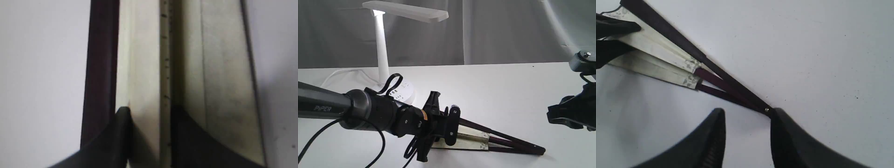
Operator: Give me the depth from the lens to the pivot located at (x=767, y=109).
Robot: Approximately 0.271 m
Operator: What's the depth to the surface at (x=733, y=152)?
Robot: Approximately 0.270 m
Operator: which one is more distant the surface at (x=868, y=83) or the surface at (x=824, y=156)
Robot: The surface at (x=868, y=83)
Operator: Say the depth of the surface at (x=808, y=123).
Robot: Approximately 0.260 m
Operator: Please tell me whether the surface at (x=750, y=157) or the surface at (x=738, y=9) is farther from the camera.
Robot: The surface at (x=738, y=9)
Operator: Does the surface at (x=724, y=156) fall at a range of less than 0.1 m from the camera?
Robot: Nope
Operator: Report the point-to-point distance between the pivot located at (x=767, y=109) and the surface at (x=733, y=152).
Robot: Approximately 0.069 m
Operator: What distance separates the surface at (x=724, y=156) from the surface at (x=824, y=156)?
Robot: Approximately 0.226 m
